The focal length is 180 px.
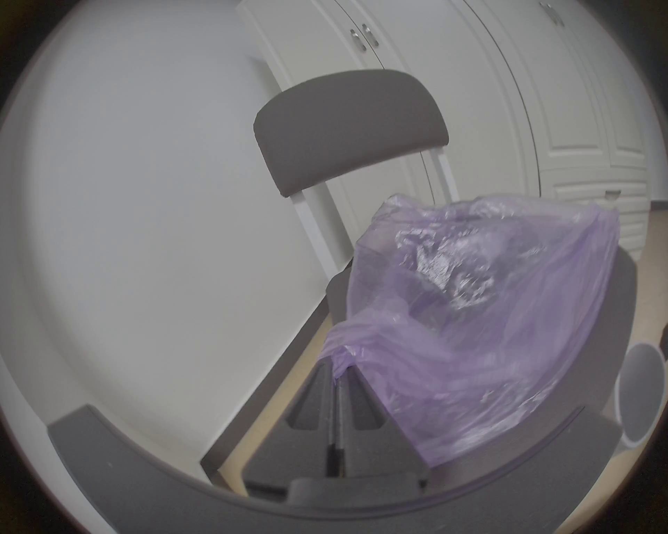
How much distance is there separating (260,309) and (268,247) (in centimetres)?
25.9

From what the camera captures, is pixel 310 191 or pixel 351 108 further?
pixel 310 191

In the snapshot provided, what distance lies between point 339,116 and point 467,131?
18.41 inches

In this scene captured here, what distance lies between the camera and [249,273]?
64.3 centimetres

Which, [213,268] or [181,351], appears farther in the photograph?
[213,268]

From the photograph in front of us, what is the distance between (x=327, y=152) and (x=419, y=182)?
447 mm

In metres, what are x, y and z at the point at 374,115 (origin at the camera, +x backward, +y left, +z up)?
(-0.266, -0.076, 0.282)

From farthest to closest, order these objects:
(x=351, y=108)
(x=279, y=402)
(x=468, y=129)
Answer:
(x=279, y=402) → (x=468, y=129) → (x=351, y=108)

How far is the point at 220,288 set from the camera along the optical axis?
1.786 ft

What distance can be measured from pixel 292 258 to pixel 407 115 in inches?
27.42

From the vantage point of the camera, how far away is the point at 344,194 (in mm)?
726

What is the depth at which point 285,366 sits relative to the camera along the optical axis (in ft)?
2.302

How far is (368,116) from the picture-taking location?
0.871 feet

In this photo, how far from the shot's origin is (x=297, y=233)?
870 mm

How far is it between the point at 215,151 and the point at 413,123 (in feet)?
2.262

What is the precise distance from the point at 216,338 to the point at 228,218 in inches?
16.54

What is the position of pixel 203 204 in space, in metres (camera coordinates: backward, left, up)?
(-0.516, 0.444, 0.216)

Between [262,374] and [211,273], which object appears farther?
[262,374]

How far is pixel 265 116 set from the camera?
0.246m

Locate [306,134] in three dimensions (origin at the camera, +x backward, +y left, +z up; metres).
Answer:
(-0.260, 0.045, 0.225)

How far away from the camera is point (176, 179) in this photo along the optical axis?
0.369 metres

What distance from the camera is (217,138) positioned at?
0.509 metres

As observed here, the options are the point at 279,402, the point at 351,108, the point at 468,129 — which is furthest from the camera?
the point at 279,402
